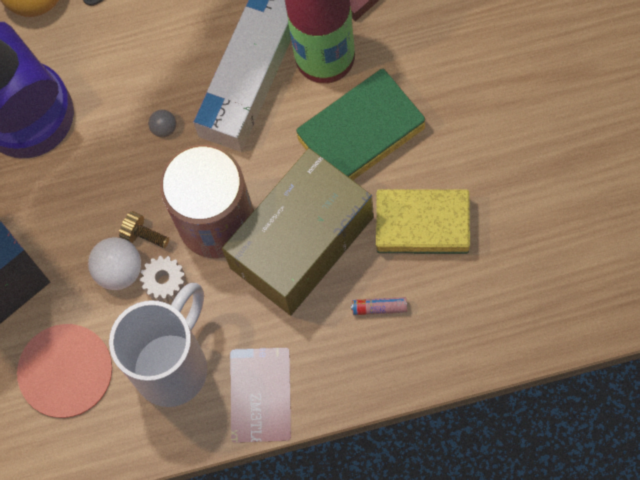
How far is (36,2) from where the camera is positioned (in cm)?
147.0

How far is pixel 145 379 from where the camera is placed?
1277 millimetres

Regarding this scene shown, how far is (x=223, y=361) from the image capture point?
139.3 cm

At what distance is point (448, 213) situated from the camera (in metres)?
1.398

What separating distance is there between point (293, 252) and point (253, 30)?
237mm

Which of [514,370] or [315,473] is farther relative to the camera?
[315,473]

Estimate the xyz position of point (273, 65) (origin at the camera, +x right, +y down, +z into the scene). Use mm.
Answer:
(-45, -168, 1455)

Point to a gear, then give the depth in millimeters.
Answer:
[160,271], 1408 millimeters

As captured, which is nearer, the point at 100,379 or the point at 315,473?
the point at 100,379

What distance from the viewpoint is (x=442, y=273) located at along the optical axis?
55.34 inches

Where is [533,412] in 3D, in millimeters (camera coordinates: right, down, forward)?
(293, 237, 2083)

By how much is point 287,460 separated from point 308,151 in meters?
0.800

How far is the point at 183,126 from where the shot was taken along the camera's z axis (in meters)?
1.467

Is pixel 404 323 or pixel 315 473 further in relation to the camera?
pixel 315 473

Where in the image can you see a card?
[260,395]

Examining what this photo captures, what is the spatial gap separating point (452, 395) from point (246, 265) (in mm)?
220

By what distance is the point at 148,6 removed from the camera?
4.953 ft

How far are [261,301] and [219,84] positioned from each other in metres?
0.210

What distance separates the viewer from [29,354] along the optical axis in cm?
140.2
